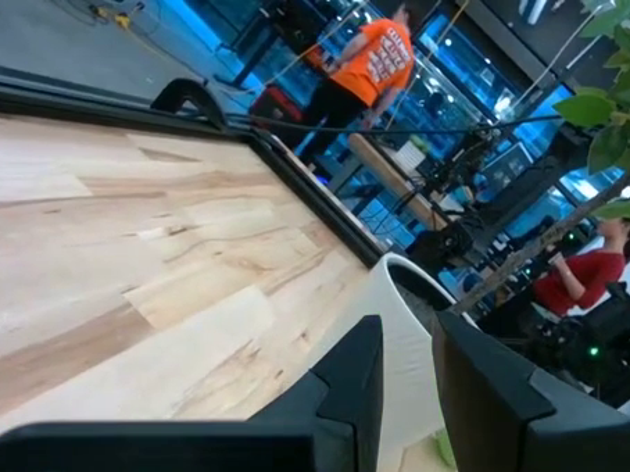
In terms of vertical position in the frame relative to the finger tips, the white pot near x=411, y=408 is further down.
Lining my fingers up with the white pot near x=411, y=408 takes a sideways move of 2.0 cm to the right.
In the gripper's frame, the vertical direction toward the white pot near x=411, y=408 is down.
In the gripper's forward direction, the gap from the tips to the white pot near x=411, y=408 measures 14.7 cm.
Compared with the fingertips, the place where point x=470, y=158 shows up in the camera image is higher.
